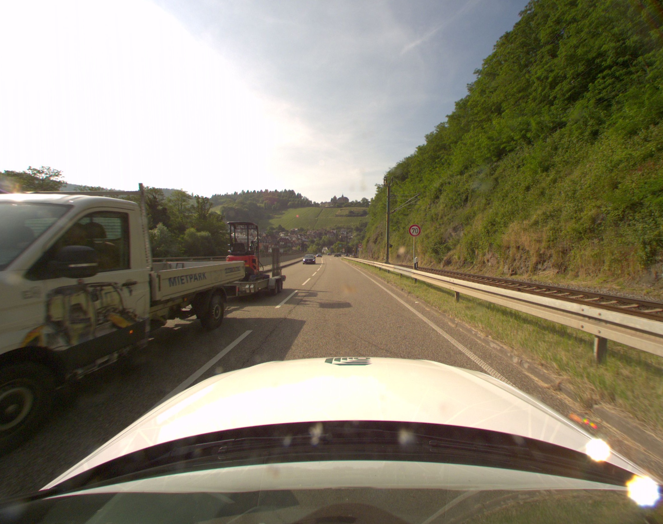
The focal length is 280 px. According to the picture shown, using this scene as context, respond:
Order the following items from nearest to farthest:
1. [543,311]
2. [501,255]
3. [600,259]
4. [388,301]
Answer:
[543,311] → [388,301] → [600,259] → [501,255]

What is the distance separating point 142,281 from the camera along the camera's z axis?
12.5ft

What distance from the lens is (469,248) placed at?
25.2 metres

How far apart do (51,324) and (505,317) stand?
6311mm

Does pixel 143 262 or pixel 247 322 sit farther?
pixel 247 322

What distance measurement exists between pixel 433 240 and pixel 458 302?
2853cm

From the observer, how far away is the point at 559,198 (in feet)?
53.2

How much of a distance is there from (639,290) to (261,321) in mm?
13787

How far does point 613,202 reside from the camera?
11.9 metres

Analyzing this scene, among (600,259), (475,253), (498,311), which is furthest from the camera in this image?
(475,253)

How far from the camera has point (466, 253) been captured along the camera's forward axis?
25922mm

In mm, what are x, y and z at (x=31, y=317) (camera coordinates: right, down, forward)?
(-2771, 503, 2737)

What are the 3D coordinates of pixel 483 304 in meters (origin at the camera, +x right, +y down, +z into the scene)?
(3.60, 0.98, 6.42)

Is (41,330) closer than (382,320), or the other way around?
(41,330)

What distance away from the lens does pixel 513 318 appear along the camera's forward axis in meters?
5.02

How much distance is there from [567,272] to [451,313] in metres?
13.1

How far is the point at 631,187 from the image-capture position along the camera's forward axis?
37.1 feet

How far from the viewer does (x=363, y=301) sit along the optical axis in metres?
8.70

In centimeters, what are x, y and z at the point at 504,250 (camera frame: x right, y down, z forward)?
(1240, -84, 1928)

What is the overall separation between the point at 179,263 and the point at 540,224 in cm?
1959

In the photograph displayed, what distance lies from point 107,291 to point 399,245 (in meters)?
47.0

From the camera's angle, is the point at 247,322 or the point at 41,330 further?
the point at 247,322

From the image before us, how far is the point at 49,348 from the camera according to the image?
8.89 ft
